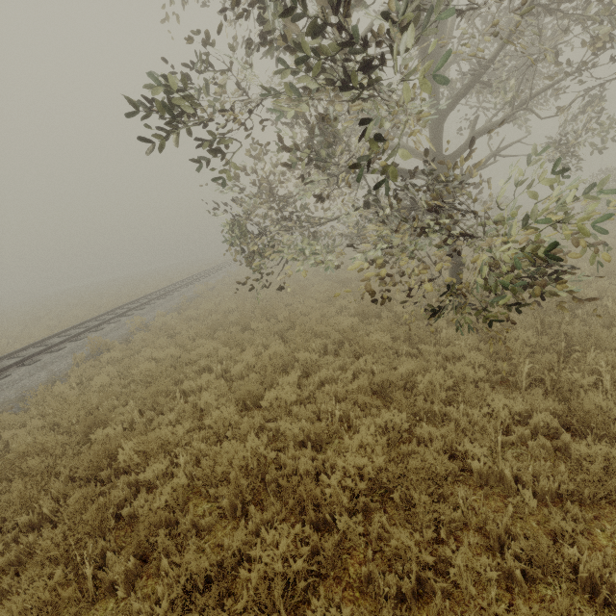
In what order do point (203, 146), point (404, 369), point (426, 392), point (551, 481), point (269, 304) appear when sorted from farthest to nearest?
point (269, 304)
point (404, 369)
point (426, 392)
point (203, 146)
point (551, 481)

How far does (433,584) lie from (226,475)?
2778 mm

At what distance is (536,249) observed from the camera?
3.54 m

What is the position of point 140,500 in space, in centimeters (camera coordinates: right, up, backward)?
(-242, -278, -443)

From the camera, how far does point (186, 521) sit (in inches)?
155

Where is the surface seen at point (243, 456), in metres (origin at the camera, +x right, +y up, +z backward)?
(-1.01, -2.34, -4.86)

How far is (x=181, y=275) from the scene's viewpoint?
34.3 m

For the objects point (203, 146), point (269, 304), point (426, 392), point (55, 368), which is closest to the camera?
point (203, 146)

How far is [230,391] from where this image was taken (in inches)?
299

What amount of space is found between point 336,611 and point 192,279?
1008 inches

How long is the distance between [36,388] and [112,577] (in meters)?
7.87

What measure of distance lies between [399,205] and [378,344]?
357 cm

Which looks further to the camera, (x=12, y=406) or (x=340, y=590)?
(x=12, y=406)

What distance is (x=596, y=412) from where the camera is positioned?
409 centimetres

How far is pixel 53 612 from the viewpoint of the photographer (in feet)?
10.3

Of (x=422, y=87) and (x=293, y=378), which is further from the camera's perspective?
(x=293, y=378)

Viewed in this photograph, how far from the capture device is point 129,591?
3.47m

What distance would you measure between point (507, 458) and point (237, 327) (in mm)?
9035

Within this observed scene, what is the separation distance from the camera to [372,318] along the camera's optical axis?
390 inches

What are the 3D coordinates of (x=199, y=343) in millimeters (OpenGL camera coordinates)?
(-3584, -1163, -10195)

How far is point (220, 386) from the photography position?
281 inches

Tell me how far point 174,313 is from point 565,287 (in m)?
15.8

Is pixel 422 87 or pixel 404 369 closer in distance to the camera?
pixel 422 87
